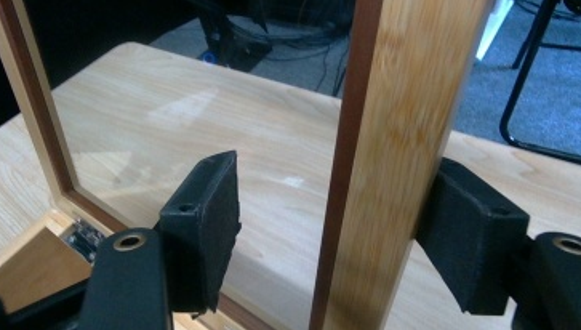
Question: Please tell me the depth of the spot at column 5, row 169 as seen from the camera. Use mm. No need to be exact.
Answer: Approximately 390 millimeters.

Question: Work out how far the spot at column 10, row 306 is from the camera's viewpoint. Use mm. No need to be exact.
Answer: Approximately 230 millimeters.

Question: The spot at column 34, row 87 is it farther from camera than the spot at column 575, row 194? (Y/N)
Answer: N

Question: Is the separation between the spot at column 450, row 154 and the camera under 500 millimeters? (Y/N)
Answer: Y

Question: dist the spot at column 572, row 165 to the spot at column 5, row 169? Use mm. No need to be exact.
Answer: They're about 563 millimeters apart.

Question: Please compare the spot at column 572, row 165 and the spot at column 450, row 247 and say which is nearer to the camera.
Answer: It looks like the spot at column 450, row 247 is nearer.

